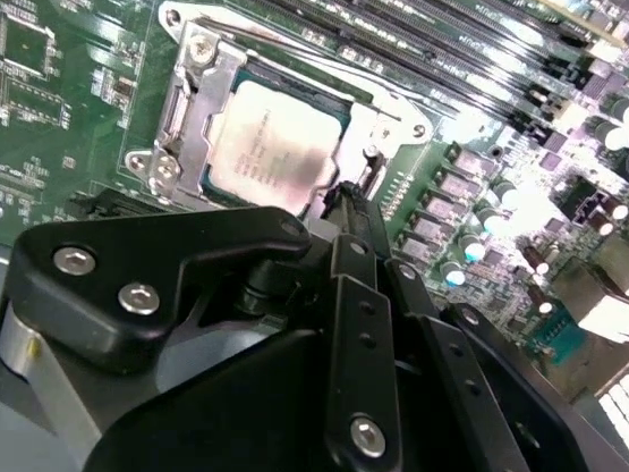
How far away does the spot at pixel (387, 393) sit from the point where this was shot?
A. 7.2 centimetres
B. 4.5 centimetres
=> A
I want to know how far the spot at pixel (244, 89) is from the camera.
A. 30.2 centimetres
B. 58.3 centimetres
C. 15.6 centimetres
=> C
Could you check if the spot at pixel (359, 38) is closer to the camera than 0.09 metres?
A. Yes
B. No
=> B
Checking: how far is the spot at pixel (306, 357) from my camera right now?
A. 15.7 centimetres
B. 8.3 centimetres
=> B
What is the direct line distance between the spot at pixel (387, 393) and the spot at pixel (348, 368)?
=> 0.7 centimetres
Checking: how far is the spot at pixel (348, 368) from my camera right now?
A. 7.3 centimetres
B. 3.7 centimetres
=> A
